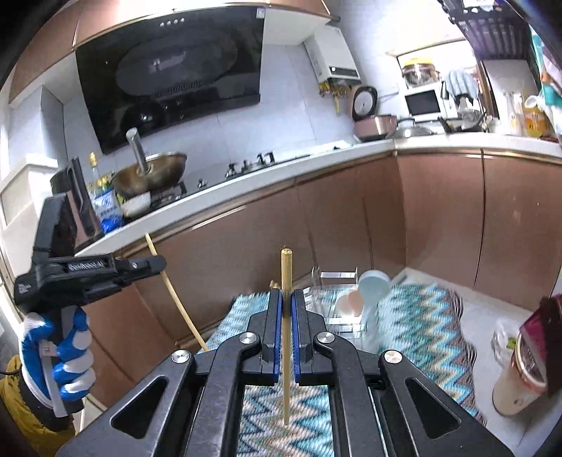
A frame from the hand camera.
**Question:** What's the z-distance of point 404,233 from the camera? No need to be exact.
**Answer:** 1058 millimetres

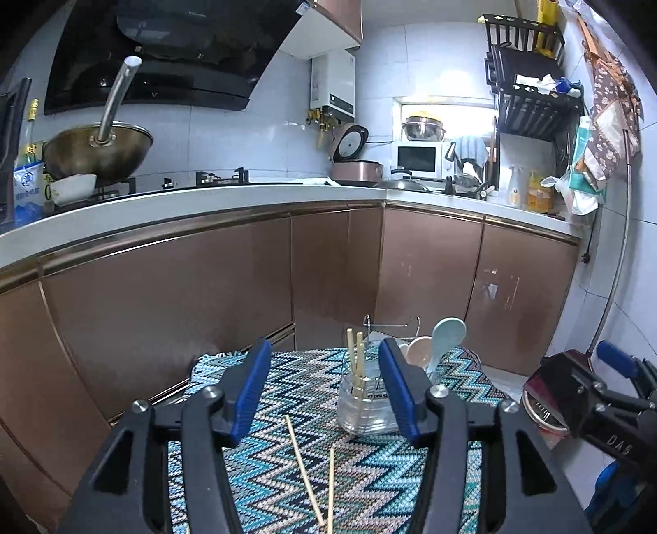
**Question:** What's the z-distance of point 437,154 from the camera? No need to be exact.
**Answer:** 1329 millimetres

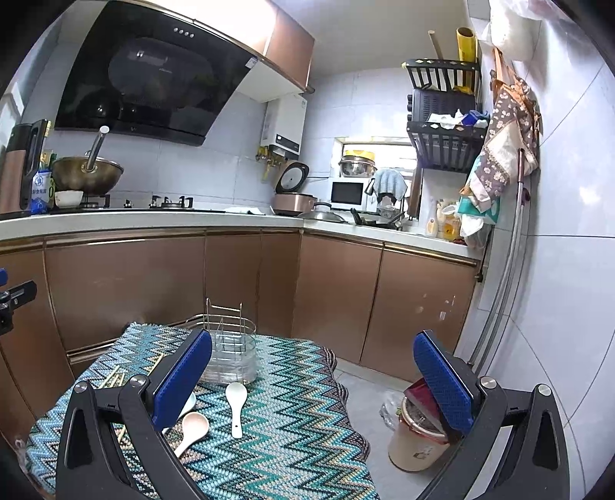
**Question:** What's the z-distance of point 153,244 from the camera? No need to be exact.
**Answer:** 600 millimetres

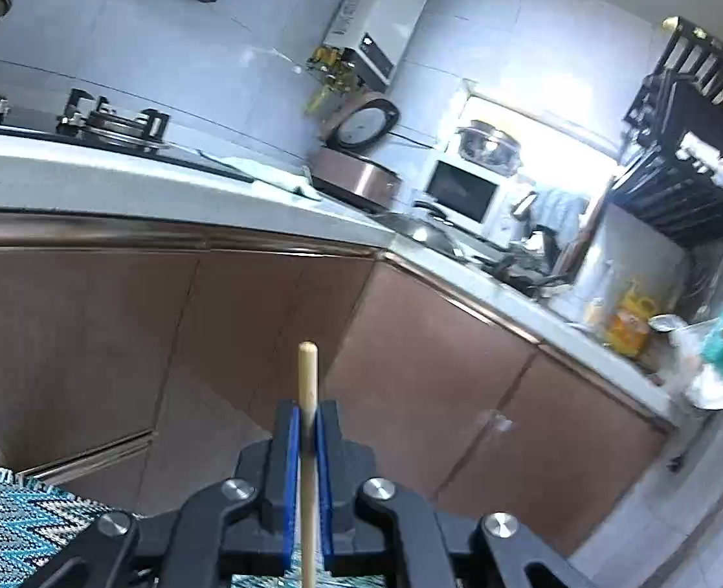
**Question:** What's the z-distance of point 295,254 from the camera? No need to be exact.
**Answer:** 647 millimetres

